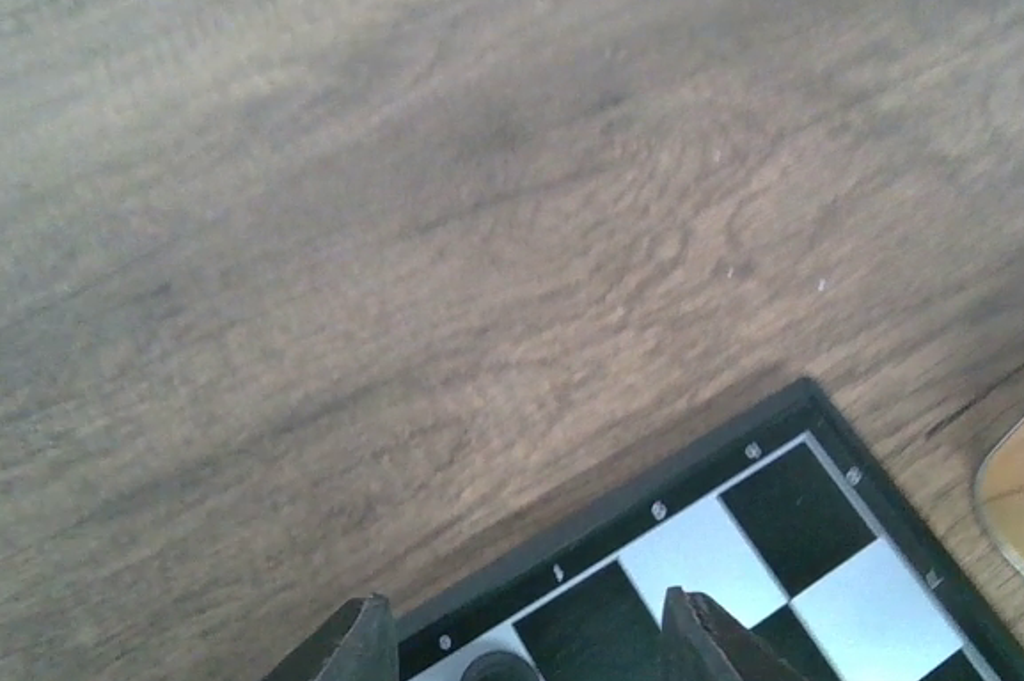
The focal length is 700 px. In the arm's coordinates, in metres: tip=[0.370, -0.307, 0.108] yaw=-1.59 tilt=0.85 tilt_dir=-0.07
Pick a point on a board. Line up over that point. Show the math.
Board: at (776, 518)
Spot straight below the gripper: (515, 658)
Offset right in the image ≈ 0.068 m
Offset up in the image ≈ 0.033 m
Image right, in the arm's axes = (cos(yaw), sin(yaw)) = (cos(-1.59), sin(-1.59)) = (-0.019, -1.000)
Image up, in the arm's axes = (-sin(yaw), cos(yaw)) = (1.000, -0.019)
Move = offset right · image right + offset up · image up = 0.068 · (-0.019, -1.000) + 0.033 · (1.000, -0.019) = (0.032, -0.069) m
New position = tip + move = (0.370, -0.307) + (0.032, -0.069) = (0.402, -0.376) m
Length of the move = √(0.032² + (-0.069)²) = 0.076 m
Lined up before the move (within 0.02 m)? 0.076 ≥ 0.02, so no
